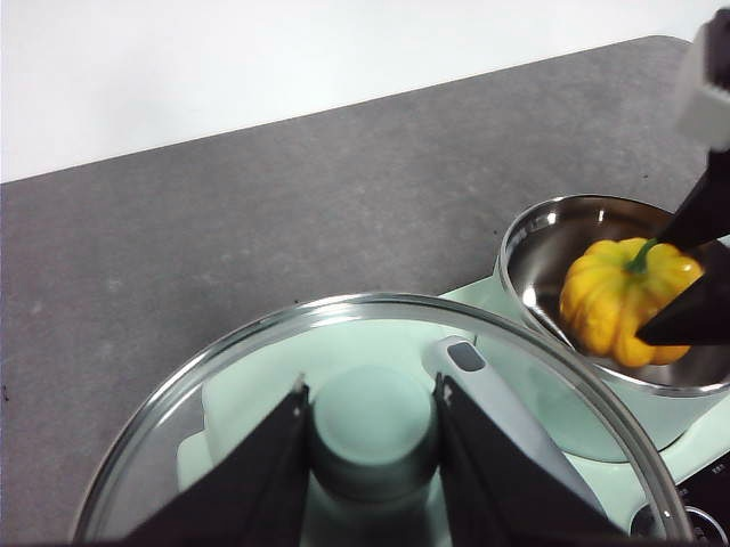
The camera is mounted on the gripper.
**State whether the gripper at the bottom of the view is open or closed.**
Closed around a round knob

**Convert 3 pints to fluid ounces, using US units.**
3 US pints equal 48 US fluid ounces.

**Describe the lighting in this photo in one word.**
Bright

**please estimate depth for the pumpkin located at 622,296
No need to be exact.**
Seen from the camera, the pumpkin located at 622,296 lies at a depth of 0.29 m.

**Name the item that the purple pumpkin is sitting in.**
The pumpkin is yellow-orange, not purple, and it is sitting in a pot with a shiny metal interior.

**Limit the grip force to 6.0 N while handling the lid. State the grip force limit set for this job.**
The grip force limit is 6.0 N.

